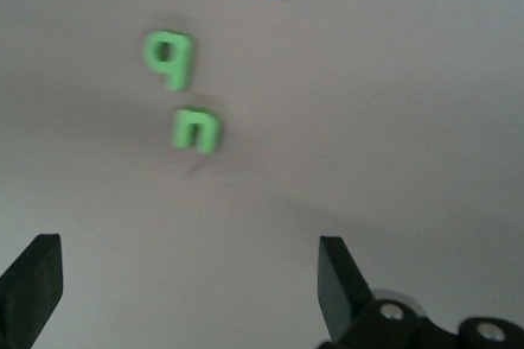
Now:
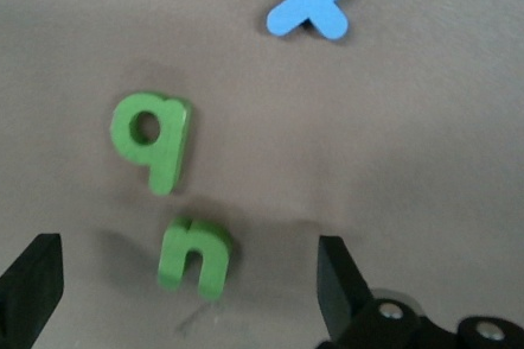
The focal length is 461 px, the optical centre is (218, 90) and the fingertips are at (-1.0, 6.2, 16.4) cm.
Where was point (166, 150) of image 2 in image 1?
[177, 64]
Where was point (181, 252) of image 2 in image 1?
[186, 124]
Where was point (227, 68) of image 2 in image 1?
[210, 14]
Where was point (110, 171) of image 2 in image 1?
[140, 75]
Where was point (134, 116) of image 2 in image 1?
[156, 44]
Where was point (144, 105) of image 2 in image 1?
[162, 37]
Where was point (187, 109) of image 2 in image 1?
[189, 40]
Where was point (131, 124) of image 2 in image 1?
[154, 49]
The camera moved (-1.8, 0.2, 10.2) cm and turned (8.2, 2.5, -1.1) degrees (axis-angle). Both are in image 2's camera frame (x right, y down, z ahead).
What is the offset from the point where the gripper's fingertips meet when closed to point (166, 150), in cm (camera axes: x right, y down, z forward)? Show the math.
Match in image 1: (177, 64)
Lens distortion: small
Corrected for the turn = (177, 64) rotated by (-8.2, -2.5, 1.1) degrees = (156, 129)
Shift in y = 129 - 150 = -21 px
Pixels from centre = 129 - 90 = 39 px
Depth = (focal length × move down - pixels from centre × move ahead) / shift = (461 × 0.2 - 39 × 10.2) / (-21) = (92.2 - 397.8) / (-21) = -305.6 / (-21) = 14.6 cm
Right of the camera = (x - centre x) × depth / focal length = (166 - 218) × 14.6 / 461 = -1.6 cm
Down from the camera = (y - centre y) × depth / focal length = (150 - 90) × 14.6 / 461 = 1.9 cm
From the fingertips = (right, down, depth) - fingertips = (-1.6, 1.9, 14.6) - (-1.0, 6.2, 16.4) = (-0.6, -4.3, -1.8) cm
Between the fingers? no
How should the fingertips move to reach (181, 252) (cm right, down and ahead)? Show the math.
Match in image 1: (186, 124)
Lens distortion: small
Corrected for the turn = (186, 124) rotated by (-8.2, -2.5, 1.1) degrees = (163, 191)
Shift in y = 191 - 252 = -61 px
Pixels from centre = 191 - 90 = 101 px
Depth = (focal length × move down - pixels from centre × move ahead) / shift = (461 × 0.2 - 101 × 10.2) / (-61) = (92.2 - 1030.2) / (-61) = -938 / (-61) = 15.4 cm
Right of the camera = (x - centre x) × depth / focal length = (181 - 218) × 15.4 / 461 = -1.2 cm
Down from the camera = (y - centre y) × depth / focal length = (252 - 90) × 15.4 / 461 = 5.4 cm
From the fingertips = (right, down, depth) - fingertips = (-1.2, 5.4, 15.4) - (-1.0, 6.2, 16.4) = (-0.2, -0.8, -1.0) cm
Between the fingers? yes
